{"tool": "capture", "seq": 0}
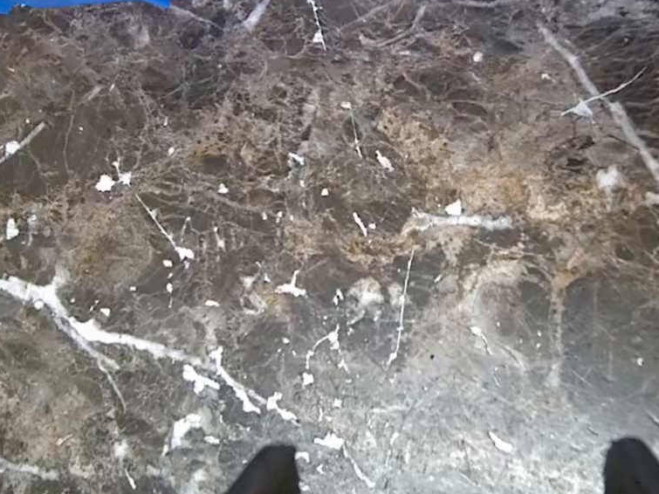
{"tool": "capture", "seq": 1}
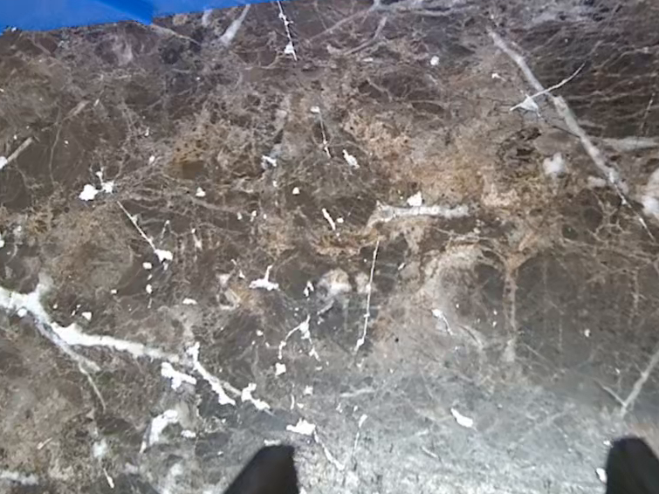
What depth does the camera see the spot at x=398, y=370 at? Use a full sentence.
From the lens, the spot at x=398, y=370 is about 26.1 cm away.

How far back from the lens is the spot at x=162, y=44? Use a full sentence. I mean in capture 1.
Along the camera's viewing axis, the spot at x=162, y=44 is 31.4 cm out.

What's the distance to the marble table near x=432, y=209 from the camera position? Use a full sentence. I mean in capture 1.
The z-distance from the camera to the marble table near x=432, y=209 is 25.2 cm.

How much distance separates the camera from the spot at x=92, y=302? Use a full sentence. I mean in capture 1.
The spot at x=92, y=302 is at a depth of 33.5 cm.

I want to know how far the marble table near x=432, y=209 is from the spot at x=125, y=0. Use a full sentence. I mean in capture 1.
The direct distance between the marble table near x=432, y=209 and the spot at x=125, y=0 works out to 16.5 cm.

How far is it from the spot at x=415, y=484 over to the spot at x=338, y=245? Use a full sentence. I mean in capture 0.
The distance of the spot at x=415, y=484 from the spot at x=338, y=245 is about 9.5 cm.

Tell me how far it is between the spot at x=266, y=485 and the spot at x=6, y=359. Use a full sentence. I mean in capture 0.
The Euclidean distance from the spot at x=266, y=485 to the spot at x=6, y=359 measures 30.2 cm.

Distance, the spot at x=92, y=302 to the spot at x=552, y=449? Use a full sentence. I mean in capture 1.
The Euclidean distance from the spot at x=92, y=302 to the spot at x=552, y=449 measures 23.3 cm.

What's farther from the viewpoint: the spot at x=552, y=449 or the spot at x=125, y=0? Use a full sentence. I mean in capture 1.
From the camera's viewpoint, the farther of the spot at x=552, y=449 and the spot at x=125, y=0 is the spot at x=125, y=0.

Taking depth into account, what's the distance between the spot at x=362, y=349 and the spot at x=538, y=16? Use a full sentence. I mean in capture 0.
The straight-line distance between the spot at x=362, y=349 and the spot at x=538, y=16 is 14.7 cm.

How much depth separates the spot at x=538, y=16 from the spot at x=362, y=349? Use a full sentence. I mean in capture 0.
Compared with the spot at x=538, y=16, the spot at x=362, y=349 is farther from the lens by 4.9 cm.

